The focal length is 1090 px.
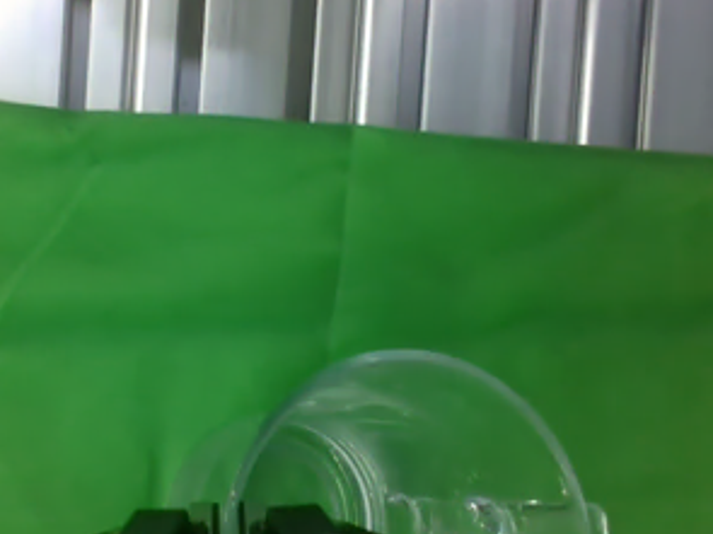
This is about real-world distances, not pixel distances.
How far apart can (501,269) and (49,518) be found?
7.05 inches

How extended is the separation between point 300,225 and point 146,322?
6.3cm

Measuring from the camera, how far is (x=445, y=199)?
381 mm

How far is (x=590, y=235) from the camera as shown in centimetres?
38.8

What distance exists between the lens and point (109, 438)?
1.230 ft

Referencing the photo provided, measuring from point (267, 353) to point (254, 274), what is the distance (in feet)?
0.093

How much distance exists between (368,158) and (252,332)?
72mm

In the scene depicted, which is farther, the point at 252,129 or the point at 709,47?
the point at 709,47

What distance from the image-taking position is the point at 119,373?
0.373m

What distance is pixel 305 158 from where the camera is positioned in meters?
0.375

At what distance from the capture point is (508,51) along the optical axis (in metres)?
0.390

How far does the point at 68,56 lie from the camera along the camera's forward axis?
0.368 meters

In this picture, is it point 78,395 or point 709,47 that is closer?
point 78,395

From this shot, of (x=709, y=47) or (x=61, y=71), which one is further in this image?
(x=709, y=47)

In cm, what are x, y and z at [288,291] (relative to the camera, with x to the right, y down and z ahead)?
(-2.3, 0.8, 37.7)

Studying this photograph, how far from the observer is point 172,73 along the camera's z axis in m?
0.373

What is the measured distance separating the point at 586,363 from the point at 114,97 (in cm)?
18.9

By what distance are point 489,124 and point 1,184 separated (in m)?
0.172

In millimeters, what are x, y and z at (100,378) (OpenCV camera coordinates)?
(-89, 39, 373)

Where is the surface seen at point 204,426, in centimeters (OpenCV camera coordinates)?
(-5.3, 5.6, 37.9)

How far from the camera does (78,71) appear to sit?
1.210 ft
